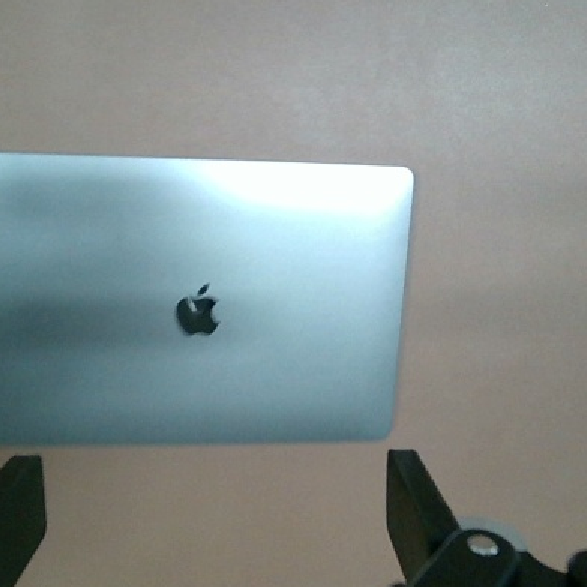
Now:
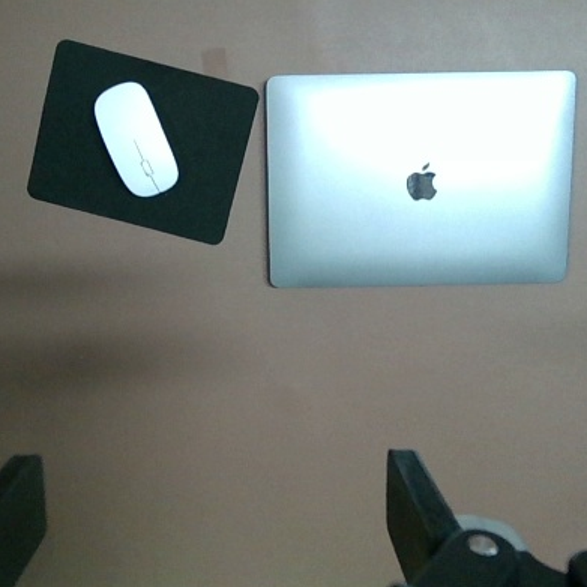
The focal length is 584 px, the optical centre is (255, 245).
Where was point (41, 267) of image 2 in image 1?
out of view
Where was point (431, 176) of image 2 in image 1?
[210, 303]
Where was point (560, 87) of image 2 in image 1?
[394, 188]
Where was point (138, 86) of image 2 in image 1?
out of view
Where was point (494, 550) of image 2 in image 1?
on the gripper
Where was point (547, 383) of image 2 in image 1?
[363, 560]
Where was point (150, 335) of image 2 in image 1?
out of view
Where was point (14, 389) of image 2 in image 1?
out of view
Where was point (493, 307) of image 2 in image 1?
[295, 469]
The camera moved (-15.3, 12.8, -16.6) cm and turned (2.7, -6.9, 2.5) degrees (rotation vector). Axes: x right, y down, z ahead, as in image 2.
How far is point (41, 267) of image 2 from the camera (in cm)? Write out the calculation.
Same point in image 1: out of view, so can't triangulate
Estimated depth: about 59.8 cm
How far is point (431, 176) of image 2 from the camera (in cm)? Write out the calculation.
Same point in image 1: (210, 303)
Lens distortion: small
Corrected for the turn = (210, 303) rotated by (-2.7, 6.9, -2.5) degrees = (284, 331)
Parallax in y = 331 - 176 = 155 px
Pixels from centre = 331 - 245 = 86 px
Depth = (focal length * move down - pixels from centre * move ahead) / parallax = (584 * 12.8 - 86 * (-16.6)) / 155 = (7475.2 - (-1427.6)) / 155 = 8902.8 / 155 = 57.4 cm
